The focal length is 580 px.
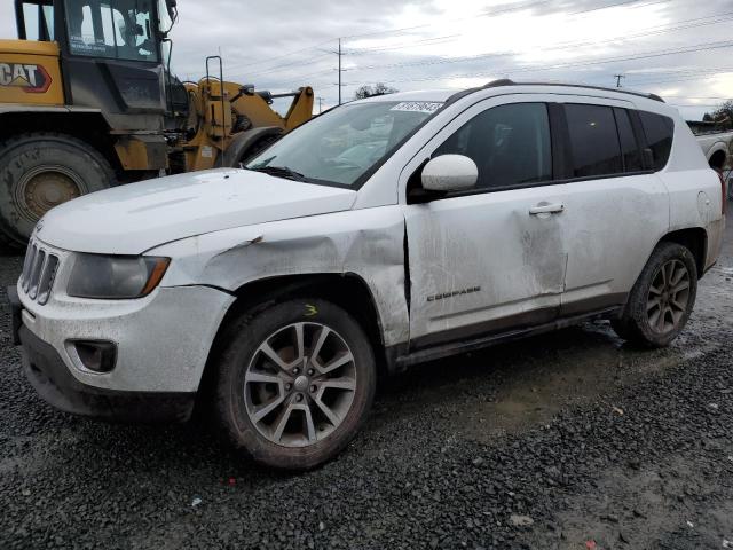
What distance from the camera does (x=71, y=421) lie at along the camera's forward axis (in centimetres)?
311

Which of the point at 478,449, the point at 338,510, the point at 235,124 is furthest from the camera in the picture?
the point at 235,124

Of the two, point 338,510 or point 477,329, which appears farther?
point 477,329

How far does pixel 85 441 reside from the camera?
9.59ft

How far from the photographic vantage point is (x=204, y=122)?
9695 millimetres

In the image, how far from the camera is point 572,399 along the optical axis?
11.6ft

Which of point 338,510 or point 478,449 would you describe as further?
point 478,449

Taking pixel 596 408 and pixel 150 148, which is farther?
pixel 150 148

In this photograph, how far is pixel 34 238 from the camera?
282cm

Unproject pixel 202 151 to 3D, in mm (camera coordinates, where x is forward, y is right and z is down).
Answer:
(9609, -2707, -2028)

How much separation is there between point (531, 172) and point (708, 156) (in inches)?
337

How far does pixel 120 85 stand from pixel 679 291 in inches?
253

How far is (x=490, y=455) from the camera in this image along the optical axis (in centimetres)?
288

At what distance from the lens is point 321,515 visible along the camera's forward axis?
2424mm

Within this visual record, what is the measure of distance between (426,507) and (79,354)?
1556mm

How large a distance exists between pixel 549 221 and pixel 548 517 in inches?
63.5

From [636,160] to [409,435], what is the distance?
7.95ft

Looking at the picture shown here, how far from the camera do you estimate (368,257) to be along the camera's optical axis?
2719 mm

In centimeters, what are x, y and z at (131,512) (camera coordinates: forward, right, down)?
(241, -97, 98)

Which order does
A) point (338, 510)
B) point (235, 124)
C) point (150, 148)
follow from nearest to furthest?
point (338, 510)
point (150, 148)
point (235, 124)

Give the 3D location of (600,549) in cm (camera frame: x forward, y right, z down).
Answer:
(227, 91, 107)

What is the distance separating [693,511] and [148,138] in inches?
273

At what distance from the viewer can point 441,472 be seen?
2727 mm
